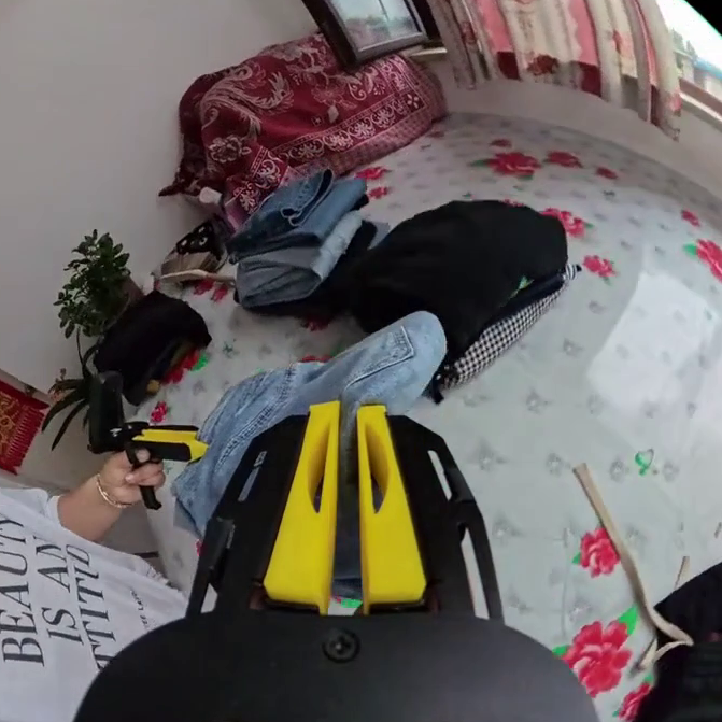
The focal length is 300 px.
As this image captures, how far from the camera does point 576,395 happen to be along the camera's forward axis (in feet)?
1.782

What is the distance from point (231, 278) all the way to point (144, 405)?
606 mm

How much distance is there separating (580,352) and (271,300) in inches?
31.88

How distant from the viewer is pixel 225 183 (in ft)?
4.073

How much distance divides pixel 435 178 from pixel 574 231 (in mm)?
586

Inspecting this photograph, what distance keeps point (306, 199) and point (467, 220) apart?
0.436m

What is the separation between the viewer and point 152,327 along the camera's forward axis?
0.878 m

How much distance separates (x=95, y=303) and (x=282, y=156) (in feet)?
3.416

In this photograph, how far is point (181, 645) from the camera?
0.105 feet

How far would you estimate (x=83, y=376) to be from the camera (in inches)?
50.89

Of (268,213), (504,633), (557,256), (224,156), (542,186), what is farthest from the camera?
(224,156)

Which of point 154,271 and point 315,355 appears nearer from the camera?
point 315,355

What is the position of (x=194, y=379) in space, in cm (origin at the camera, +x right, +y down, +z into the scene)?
(-56.7, 4.8, 93.4)

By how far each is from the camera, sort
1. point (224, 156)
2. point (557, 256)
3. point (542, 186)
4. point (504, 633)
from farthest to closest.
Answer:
point (224, 156) → point (542, 186) → point (557, 256) → point (504, 633)

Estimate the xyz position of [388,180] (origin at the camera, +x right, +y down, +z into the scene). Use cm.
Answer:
(13.4, -78.3, 121.0)

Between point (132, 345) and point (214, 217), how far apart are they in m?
0.861

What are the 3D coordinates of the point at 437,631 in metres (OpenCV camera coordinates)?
(0.016, 0.047, 0.040)

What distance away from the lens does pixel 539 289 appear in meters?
0.577

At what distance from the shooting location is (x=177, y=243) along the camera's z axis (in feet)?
4.906

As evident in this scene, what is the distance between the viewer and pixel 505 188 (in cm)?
96.6

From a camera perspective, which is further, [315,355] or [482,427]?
[315,355]

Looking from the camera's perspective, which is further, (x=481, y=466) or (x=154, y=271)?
(x=154, y=271)

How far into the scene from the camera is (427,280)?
1.632 feet
